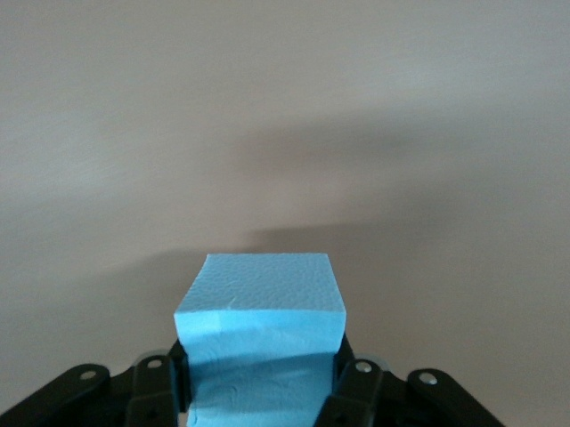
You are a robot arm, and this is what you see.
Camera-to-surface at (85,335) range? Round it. 23 cm
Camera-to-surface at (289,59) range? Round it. 22 cm
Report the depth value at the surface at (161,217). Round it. 22 cm
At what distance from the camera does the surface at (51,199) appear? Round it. 21 cm
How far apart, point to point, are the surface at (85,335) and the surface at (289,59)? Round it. 23 cm
